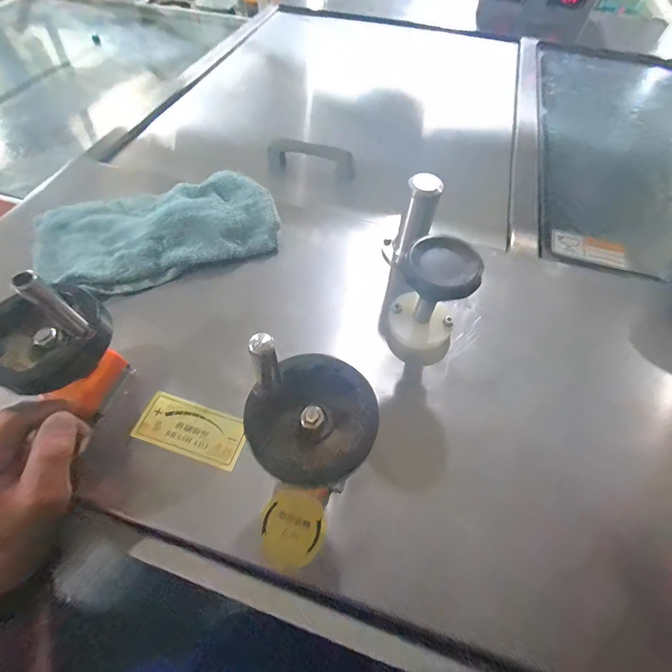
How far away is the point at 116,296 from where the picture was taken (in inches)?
16.21

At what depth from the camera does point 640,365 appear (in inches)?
15.47

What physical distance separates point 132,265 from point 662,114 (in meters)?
1.068

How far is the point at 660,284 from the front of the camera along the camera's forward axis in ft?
1.454

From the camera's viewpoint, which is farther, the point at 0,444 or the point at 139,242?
the point at 139,242

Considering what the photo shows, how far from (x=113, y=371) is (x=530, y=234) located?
0.559 metres

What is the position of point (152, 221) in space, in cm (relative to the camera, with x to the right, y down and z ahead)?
(-23.0, -14.4, 42.7)

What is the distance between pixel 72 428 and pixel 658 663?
511mm

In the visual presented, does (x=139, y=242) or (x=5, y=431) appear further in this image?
(x=139, y=242)

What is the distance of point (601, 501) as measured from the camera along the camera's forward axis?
36.3cm

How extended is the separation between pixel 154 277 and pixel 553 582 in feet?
1.850

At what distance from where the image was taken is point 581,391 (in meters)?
0.415

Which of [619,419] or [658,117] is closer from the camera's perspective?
[619,419]

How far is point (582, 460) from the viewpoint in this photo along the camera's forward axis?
390 millimetres

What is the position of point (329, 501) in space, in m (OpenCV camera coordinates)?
(-0.006, 0.149, 0.307)

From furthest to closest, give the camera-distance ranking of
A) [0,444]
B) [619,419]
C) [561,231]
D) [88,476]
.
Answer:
[561,231] → [619,419] → [88,476] → [0,444]

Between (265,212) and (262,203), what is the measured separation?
0.011m

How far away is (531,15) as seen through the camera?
0.911 meters

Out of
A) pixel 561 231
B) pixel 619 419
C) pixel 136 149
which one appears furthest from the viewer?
pixel 136 149

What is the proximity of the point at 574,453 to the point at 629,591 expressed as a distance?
0.129 metres

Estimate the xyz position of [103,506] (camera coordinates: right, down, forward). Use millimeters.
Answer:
(-218, 159, 319)

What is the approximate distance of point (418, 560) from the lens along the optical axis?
295 mm

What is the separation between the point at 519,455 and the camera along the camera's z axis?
0.429 meters
